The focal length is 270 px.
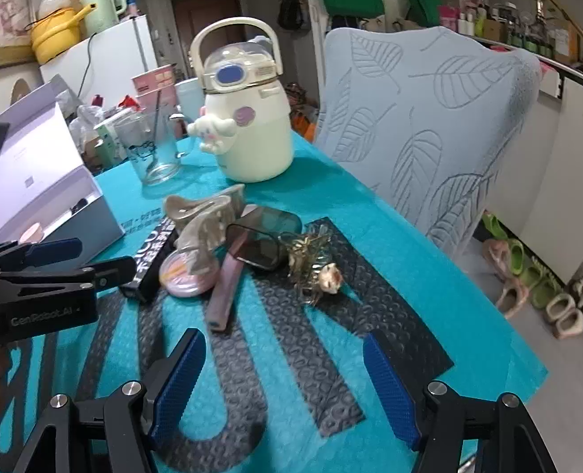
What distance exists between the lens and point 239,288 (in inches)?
7.97

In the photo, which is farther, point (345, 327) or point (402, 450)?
point (345, 327)

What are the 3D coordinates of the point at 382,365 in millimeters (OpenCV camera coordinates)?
(34, 48, 90)

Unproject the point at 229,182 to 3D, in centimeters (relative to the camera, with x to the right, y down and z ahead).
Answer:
(-7.8, -7.0, 33.7)

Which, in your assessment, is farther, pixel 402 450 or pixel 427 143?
pixel 427 143

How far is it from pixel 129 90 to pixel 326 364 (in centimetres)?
122.5

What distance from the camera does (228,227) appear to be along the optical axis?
0.676ft

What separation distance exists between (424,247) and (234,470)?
20.6 centimetres

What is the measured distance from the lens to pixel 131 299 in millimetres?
204

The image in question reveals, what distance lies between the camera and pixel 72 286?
10.0cm

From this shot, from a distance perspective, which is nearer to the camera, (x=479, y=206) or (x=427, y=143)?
(x=479, y=206)

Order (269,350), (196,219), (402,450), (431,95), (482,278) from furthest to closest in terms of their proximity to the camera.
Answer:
(482,278)
(431,95)
(196,219)
(269,350)
(402,450)

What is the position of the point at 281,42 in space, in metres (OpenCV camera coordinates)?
(-0.085, -2.064, 2.369)

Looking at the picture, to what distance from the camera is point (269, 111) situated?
0.26 m

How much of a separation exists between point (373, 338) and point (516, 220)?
150.7 centimetres

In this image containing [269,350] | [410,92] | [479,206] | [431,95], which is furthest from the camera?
[410,92]

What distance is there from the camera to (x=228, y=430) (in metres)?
0.12

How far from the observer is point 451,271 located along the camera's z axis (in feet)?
0.59

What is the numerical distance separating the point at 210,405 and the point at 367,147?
408 mm

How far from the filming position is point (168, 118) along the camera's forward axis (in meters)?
0.34

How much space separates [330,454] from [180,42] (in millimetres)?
4179

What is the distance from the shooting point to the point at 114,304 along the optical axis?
0.661 ft

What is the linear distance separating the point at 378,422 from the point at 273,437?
0.06 meters
